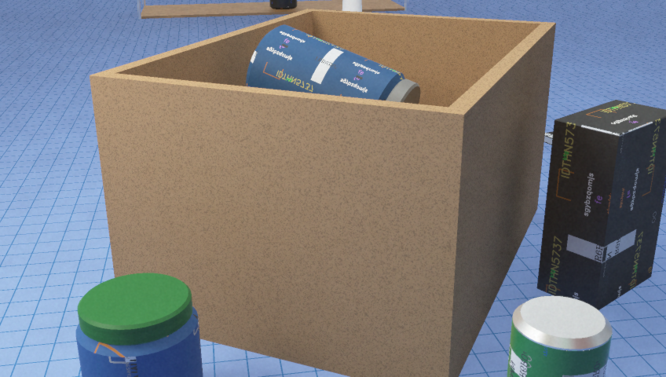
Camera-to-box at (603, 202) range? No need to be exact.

641 mm

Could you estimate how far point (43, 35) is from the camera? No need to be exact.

2049 mm

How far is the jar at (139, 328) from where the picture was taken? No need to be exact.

474 mm

